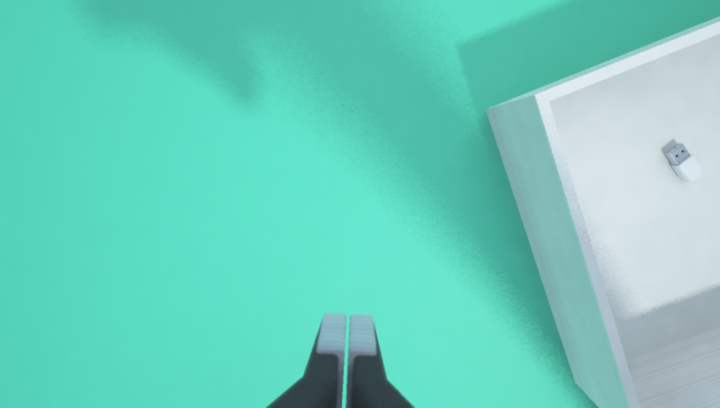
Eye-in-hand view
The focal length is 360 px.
planar end effector move to the bin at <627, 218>:
Right: 8.7 inches, up: 0.2 inches
tip-to-USB stick offset:
Right: 10.0 inches, up: 1.9 inches, forward: 6.7 inches
L/R of pixel <106, 48> w.r.t. gripper:
Left
end effector approach distance the bin:
7.0 inches
